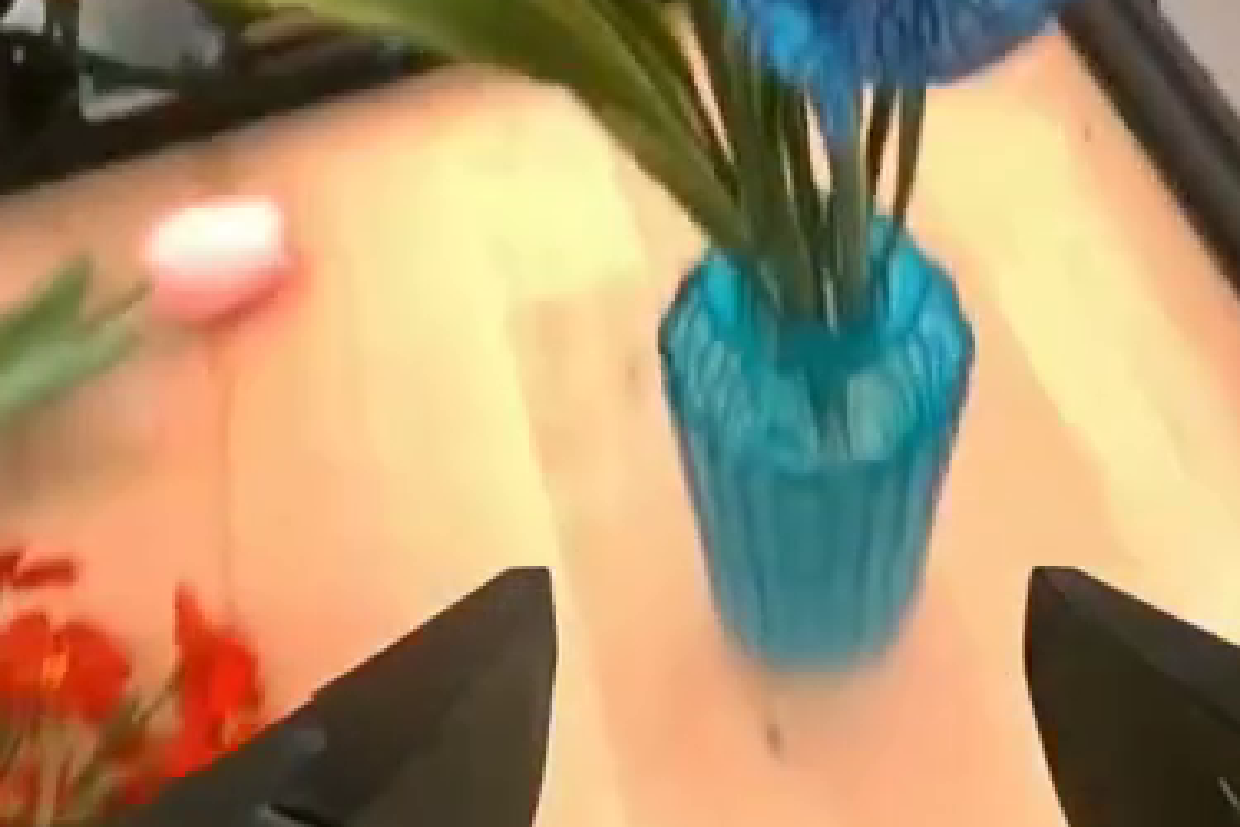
The pink tulip is approximately 44 mm in width.
The camera sees the pink tulip at a depth of 325 mm.
